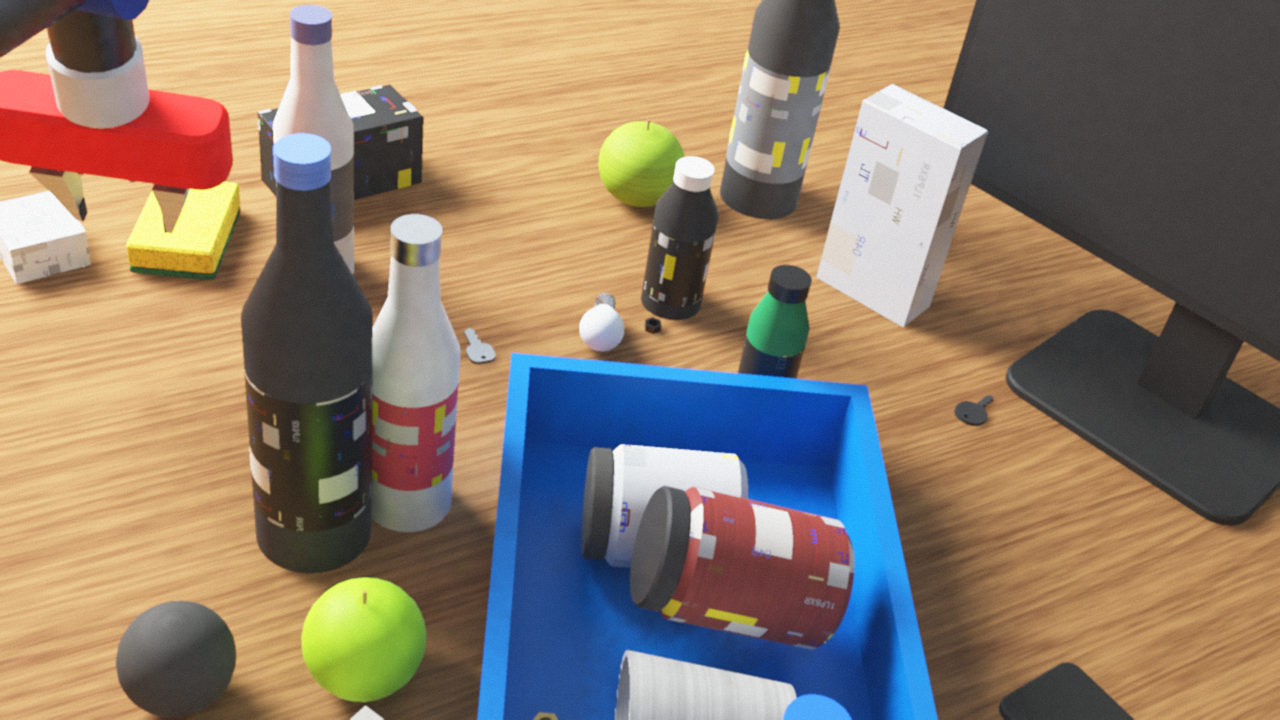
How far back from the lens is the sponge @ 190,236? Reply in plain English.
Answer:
The sponge @ 190,236 sits about 111.9 centimetres away.
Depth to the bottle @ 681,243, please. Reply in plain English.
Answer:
Somewhere near 111.3 centimetres.
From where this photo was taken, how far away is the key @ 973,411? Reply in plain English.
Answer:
111.7 centimetres or so.
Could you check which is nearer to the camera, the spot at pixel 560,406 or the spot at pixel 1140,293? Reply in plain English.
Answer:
The spot at pixel 560,406 is closer to the camera.
